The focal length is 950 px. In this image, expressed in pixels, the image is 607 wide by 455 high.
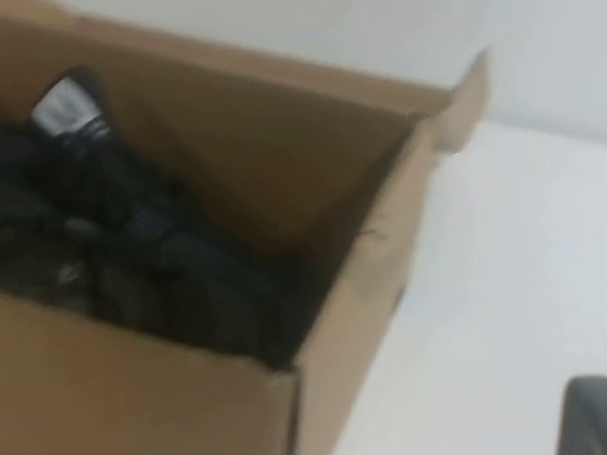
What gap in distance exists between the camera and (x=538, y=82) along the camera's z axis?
0.728 metres

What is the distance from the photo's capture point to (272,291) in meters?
0.470

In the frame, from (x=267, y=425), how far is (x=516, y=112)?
473mm

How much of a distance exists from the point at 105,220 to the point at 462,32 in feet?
1.168

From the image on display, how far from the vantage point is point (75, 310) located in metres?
0.432

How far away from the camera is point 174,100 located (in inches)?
20.66

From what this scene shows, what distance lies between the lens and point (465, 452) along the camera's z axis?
46.5 centimetres

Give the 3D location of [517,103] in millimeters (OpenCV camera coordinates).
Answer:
(163, -94, 741)

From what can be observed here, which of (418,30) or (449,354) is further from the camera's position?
(418,30)

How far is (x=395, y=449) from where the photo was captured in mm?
463

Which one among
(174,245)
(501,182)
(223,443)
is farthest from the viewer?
(501,182)

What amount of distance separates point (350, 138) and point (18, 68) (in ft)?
0.648

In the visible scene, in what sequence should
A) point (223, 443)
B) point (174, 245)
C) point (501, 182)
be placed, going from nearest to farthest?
1. point (223, 443)
2. point (174, 245)
3. point (501, 182)

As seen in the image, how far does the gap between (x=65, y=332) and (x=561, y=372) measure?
0.287m

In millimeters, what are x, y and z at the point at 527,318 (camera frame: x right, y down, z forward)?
(129, 53, 555)

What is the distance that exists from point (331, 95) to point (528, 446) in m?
0.202

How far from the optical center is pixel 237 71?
510 mm

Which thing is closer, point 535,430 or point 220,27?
point 535,430

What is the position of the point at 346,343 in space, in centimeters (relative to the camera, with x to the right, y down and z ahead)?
(1.9, 5.0, 40.4)

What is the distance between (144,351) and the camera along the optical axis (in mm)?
339

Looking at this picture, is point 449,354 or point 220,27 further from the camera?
point 220,27

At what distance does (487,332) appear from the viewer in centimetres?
54.2

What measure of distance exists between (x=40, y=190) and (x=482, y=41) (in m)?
0.372
